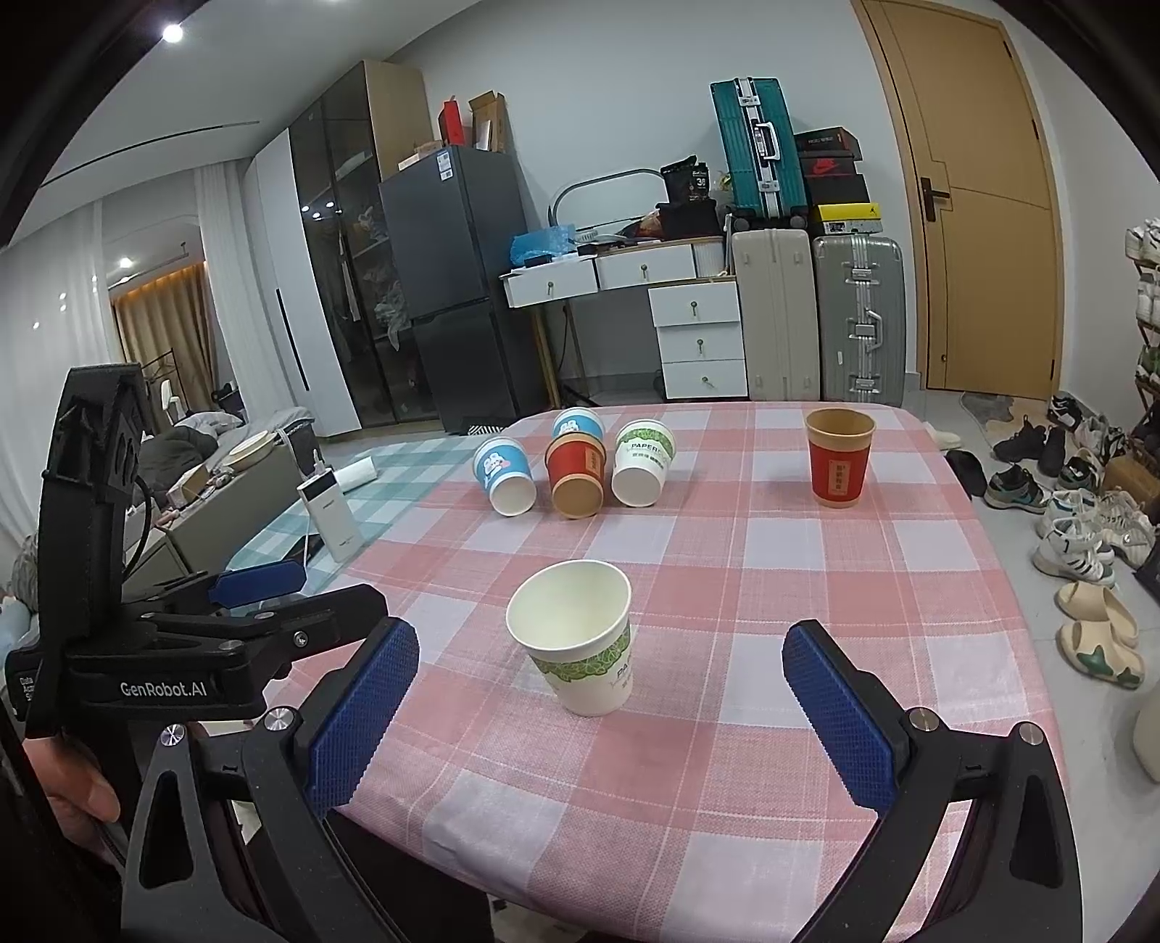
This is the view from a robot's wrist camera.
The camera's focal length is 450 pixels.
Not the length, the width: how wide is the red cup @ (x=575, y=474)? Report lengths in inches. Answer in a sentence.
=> From the image, the width of the red cup @ (x=575, y=474) is estimated at 2.4 inches.
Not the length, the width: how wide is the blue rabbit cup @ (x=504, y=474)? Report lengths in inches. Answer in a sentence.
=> From the image, the width of the blue rabbit cup @ (x=504, y=474) is estimated at 2.4 inches.
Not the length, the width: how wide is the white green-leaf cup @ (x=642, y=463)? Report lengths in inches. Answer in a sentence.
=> From the image, the width of the white green-leaf cup @ (x=642, y=463) is estimated at 2.4 inches.
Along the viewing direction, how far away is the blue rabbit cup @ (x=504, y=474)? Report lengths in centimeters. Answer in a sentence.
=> In this image, the depth of the blue rabbit cup @ (x=504, y=474) is roughly 49.9 centimeters.
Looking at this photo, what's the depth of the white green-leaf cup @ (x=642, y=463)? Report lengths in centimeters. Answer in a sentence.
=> The white green-leaf cup @ (x=642, y=463) appears at a camera distance of 46.4 centimeters.
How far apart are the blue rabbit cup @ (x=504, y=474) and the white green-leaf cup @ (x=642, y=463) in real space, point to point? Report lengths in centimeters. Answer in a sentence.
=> A straight line from the blue rabbit cup @ (x=504, y=474) to the white green-leaf cup @ (x=642, y=463) would be 15.7 centimeters long.
